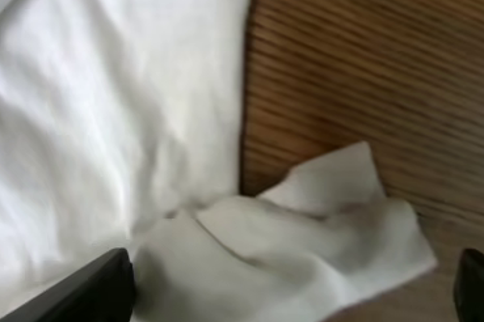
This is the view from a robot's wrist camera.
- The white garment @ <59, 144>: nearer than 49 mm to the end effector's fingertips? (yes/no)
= no
